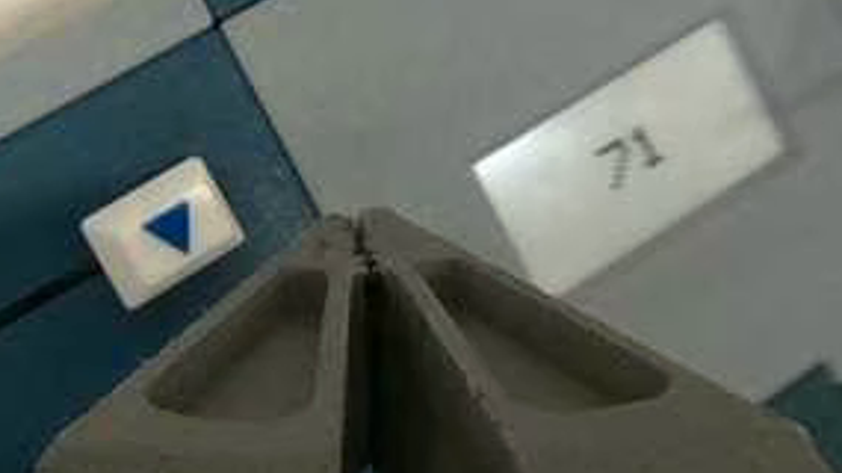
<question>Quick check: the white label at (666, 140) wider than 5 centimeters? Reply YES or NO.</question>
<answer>NO</answer>
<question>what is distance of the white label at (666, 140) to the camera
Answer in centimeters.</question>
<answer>20.5</answer>
